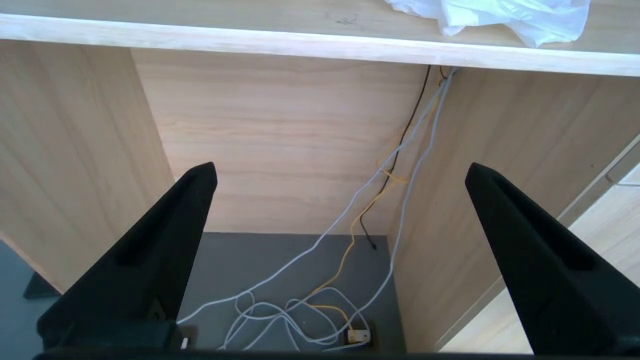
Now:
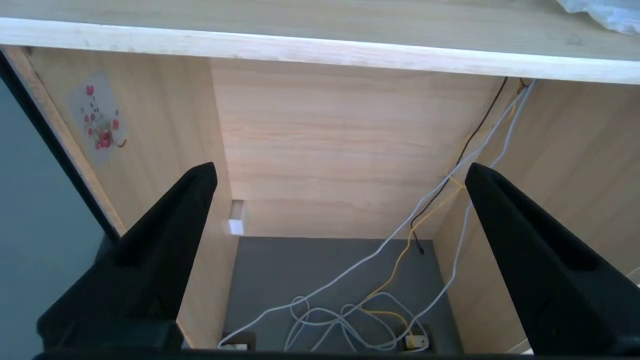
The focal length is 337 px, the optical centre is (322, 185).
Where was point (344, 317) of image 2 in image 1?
[287, 311]
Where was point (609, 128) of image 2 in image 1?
[503, 118]
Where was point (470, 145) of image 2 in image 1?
[404, 139]
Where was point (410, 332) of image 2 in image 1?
[350, 326]
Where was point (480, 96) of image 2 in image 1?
[408, 89]
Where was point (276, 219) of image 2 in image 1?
[226, 213]
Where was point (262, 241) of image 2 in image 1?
[215, 235]
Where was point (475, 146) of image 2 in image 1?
[406, 139]
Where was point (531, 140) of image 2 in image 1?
[452, 132]
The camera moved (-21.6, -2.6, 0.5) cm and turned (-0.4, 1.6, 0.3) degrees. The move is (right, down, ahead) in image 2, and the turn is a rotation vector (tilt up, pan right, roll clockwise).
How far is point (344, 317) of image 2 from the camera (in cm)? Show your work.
In image 1: (287, 311)
Lens distortion: small
With the camera's turn undone = (287, 311) rotated by (0.4, -1.6, -0.3) degrees = (278, 309)
Disparity in x = 278 - 344 = -66 px
Pixels from centre = 278 - 322 = -44 px
Depth = (focal length × move right - pixels from centre × move ahead) / disparity = (337 × (-21.6) - (-44) × 0.5) / (-66) = (-7279.2 - (-22)) / (-66) = -7257.2 / (-66) = 110.0 cm
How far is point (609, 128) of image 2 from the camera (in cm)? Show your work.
In image 1: (503, 118)
Lens distortion: small
With the camera's turn undone = (503, 118) rotated by (0.4, -1.6, -0.3) degrees = (491, 116)
Disparity in x = 491 - 609 = -118 px
Pixels from centre = 491 - 322 = 169 px
Depth = (focal length × move right - pixels from centre × move ahead) / disparity = (337 × (-21.6) - 169 × 0.5) / (-118) = (-7279.2 - 84.5) / (-118) = -7363.7 / (-118) = 62.4 cm
